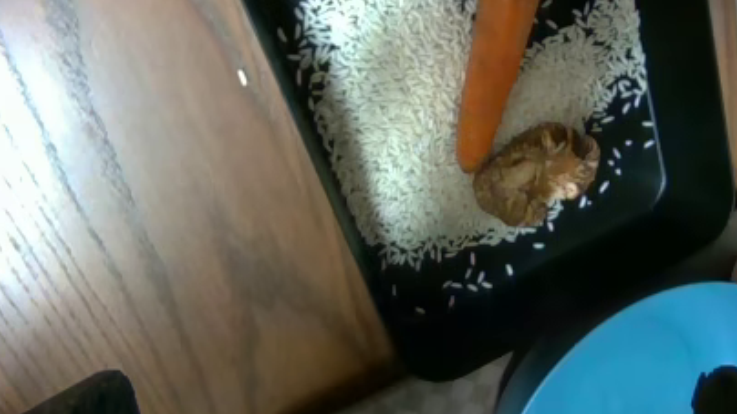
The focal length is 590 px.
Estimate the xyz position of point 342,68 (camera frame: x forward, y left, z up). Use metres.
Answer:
(0.256, 0.011, 0.060)

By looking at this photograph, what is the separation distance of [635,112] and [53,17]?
0.267 metres

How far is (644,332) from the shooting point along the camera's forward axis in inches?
13.51

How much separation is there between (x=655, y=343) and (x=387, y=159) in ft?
0.694

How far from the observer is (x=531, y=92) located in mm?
279

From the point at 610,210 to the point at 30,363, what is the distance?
290 millimetres

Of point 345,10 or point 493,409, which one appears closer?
point 345,10

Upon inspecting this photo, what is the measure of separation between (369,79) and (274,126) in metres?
0.046

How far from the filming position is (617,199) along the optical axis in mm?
312

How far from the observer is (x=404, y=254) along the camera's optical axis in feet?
0.958

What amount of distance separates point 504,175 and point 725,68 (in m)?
0.150

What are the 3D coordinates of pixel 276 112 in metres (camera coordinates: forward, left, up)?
(0.260, 0.039, 0.041)

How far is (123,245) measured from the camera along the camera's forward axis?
264mm

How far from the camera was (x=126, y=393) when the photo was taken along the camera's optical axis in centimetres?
9.8

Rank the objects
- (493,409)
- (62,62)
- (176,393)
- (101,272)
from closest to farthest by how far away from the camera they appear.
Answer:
(62,62)
(101,272)
(176,393)
(493,409)

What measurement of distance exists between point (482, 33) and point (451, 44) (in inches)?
0.75

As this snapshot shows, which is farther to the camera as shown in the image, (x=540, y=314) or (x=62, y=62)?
(x=540, y=314)

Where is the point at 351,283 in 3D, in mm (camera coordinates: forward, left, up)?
(295, 8, -37)

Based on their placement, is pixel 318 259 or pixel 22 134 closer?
pixel 22 134

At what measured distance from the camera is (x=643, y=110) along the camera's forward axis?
0.298 meters

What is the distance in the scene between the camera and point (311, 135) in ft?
0.847

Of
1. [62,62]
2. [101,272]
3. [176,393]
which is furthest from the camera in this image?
[176,393]

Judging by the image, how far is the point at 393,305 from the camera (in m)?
0.300
